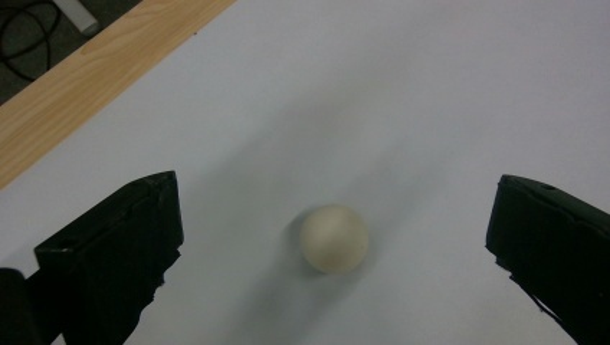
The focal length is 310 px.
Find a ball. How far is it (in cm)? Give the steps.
Position in the image: (333, 237)
Endpoints: (297, 239), (369, 239)
Span in the image = 369 - 297 = 72 px
Actual span ≈ 4.1 cm
Distance from the camera = focal length · actual span / span in the image = 310 · 4.1 / 72 = 17.7 cm
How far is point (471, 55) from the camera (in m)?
0.241
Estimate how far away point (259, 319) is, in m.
0.192
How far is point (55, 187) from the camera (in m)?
0.232
